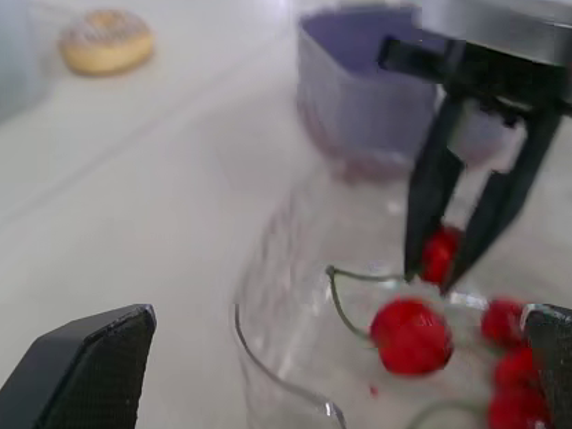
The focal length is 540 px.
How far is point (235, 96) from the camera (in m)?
0.466
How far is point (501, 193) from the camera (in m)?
0.195
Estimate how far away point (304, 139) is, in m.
0.417
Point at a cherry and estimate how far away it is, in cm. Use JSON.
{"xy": [410, 336], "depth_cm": 19.7}
